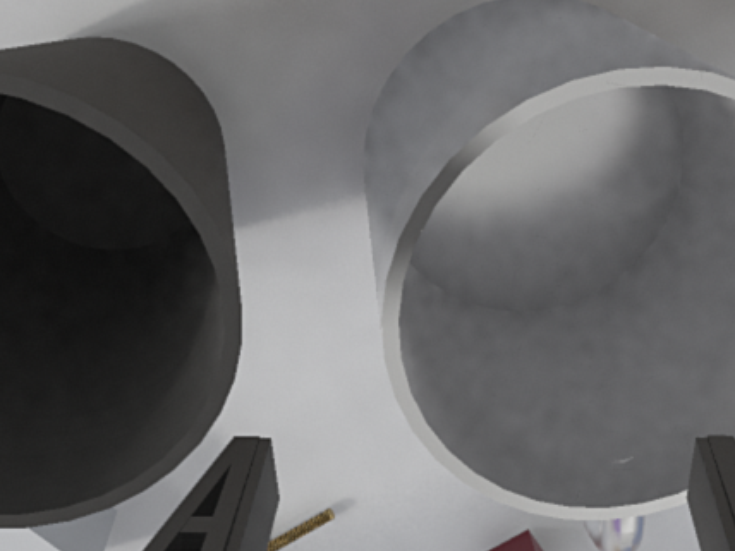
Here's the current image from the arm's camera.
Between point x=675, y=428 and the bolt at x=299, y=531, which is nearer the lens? point x=675, y=428
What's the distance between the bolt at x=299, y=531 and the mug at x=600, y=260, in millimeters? 125
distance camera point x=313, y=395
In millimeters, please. 277
